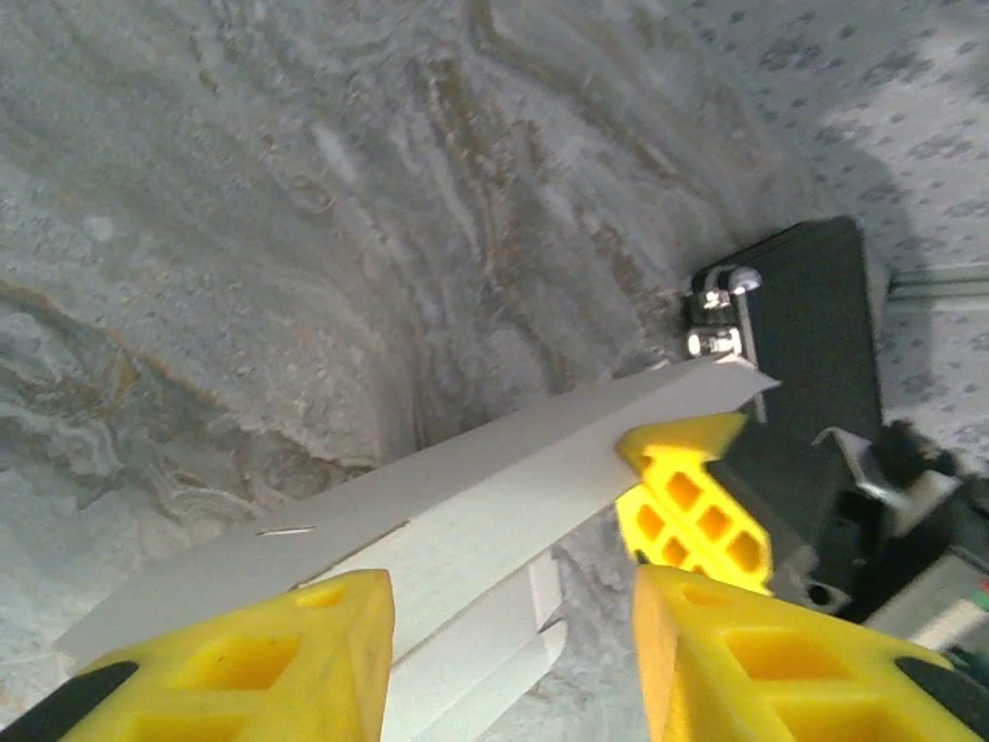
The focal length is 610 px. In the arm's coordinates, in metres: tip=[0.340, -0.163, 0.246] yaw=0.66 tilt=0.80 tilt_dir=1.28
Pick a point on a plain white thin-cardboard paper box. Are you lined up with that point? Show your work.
Plain white thin-cardboard paper box: pixel (465, 517)
Where the gripper would land, going straight down: (185, 444)
Error right in the image ≈ 0.033 m
Error up in the image ≈ -0.004 m
Image right, in the arm's axes = (cos(yaw), sin(yaw)) = (cos(0.66), sin(0.66)) = (0.790, 0.613)
Image up, in the arm's axes = (-sin(yaw), cos(yaw)) = (-0.613, 0.790)
Move = error right * image right + error up * image up = 0.033 * (0.790, 0.613) + (-0.004) * (-0.613, 0.790) = (0.029, 0.017) m
New position = tip + move = (0.340, -0.163) + (0.029, 0.017) = (0.369, -0.146) m
Distance to move = sqrt(0.029^2 + 0.017^2) = 0.034 m
Lined up (within 0.02 m)? 0.034 >= 0.02, so no
